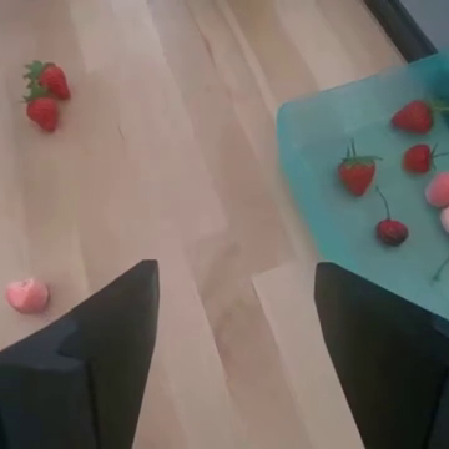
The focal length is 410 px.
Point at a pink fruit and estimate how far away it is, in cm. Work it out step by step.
Position in the image: (26, 292)
Opposite edges: (25, 280), (30, 313)
Size in the image = √((30 − 25)² + (313 − 280)²) = 33 px
Real size ≈ 2.9 cm
Depth = focal length × real size ÷ size in the image = 410 × 2.9 ÷ 33 = 36.0 cm
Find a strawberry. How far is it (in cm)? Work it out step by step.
Position in the image: (45, 74)
Opposite edges: (27, 69), (68, 85)
Size in the image = √((68 − 27)² + (85 − 69)²) = 44 px
Real size ≈ 4.7 cm
Depth = focal length × real size ÷ size in the image = 410 × 4.7 ÷ 44 = 43.8 cm
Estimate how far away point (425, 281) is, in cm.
34.0
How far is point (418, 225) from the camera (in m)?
0.360
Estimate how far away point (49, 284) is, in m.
0.370
